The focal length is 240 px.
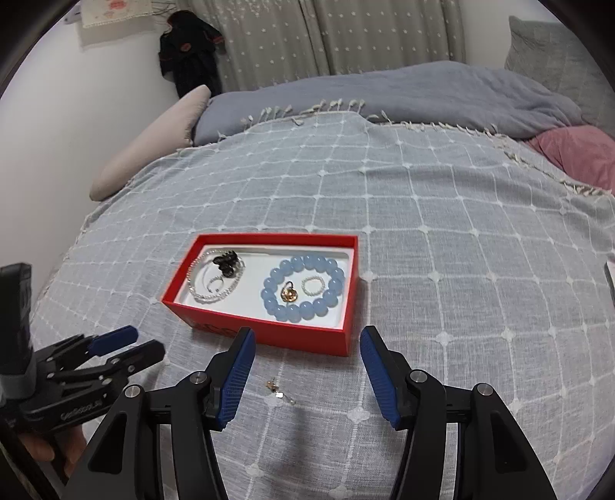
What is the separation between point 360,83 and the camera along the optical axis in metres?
0.71

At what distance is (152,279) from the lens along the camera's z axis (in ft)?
1.01

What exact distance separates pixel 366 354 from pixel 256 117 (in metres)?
0.73

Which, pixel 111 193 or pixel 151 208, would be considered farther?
pixel 111 193

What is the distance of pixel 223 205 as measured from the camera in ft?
1.26

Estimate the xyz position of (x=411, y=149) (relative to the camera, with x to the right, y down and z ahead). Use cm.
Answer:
(20.4, -24.0, 39.3)

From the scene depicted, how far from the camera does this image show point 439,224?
0.863ft

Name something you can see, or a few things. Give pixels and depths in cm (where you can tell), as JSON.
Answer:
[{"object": "red box", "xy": [269, 335], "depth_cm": 18.8}, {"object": "gold earring", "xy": [279, 390], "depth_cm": 18.6}, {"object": "beige pillow", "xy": [154, 146], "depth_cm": 64.9}, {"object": "grey blanket", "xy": [384, 96], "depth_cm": 52.7}, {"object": "blue bead bracelet", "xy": [304, 287]}]

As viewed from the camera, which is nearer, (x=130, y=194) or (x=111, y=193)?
(x=130, y=194)

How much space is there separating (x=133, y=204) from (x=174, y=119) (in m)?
0.41

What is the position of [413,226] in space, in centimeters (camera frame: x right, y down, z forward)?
(12.8, -5.5, 27.0)

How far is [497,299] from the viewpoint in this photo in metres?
0.19

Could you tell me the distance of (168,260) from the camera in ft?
1.07

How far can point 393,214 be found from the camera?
289 mm

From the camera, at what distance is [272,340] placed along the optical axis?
0.20 meters

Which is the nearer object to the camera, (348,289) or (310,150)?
(348,289)

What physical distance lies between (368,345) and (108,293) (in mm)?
449

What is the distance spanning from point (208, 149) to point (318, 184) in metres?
0.45
